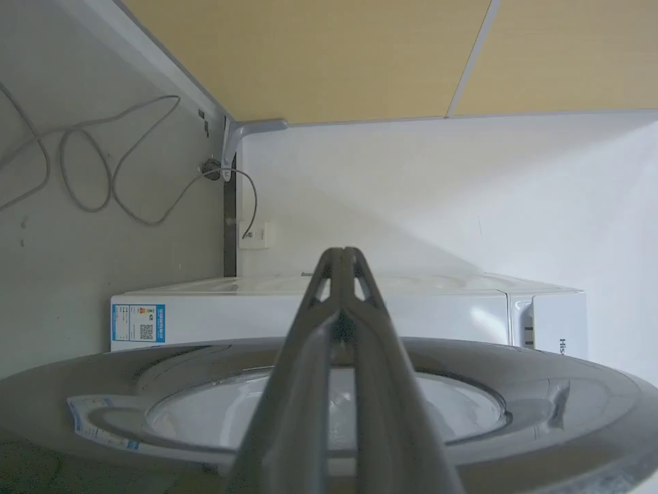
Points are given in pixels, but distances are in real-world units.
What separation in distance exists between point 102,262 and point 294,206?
585 mm

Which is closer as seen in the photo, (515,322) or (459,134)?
(515,322)

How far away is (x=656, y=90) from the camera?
2.590 feet

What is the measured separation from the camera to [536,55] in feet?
2.308

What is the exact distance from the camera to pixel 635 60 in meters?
0.683

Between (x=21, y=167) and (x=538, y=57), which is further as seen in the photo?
(x=538, y=57)

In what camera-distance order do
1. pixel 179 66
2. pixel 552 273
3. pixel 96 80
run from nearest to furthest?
pixel 96 80
pixel 179 66
pixel 552 273

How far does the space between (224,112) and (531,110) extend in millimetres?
937

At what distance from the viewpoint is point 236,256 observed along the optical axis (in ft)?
3.790

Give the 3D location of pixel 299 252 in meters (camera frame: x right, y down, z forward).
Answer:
(-0.098, 0.017, 1.113)

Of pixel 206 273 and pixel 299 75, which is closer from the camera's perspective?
pixel 299 75

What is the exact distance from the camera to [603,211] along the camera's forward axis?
0.930 meters

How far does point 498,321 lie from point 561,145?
0.752m

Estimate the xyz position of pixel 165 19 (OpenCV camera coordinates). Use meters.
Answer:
(-0.329, -0.457, 0.663)

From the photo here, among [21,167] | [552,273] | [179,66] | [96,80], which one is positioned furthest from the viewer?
[552,273]

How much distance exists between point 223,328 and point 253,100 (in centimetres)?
68.2

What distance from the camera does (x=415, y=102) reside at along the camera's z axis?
37.05 inches

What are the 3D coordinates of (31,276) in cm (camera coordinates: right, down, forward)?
(-46.5, 4.6, 53.3)

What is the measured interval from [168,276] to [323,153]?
1.970ft

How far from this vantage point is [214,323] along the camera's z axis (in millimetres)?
603

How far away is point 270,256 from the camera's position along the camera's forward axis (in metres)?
1.132

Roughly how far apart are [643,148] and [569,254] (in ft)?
1.284

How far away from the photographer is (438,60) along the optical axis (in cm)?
74.9
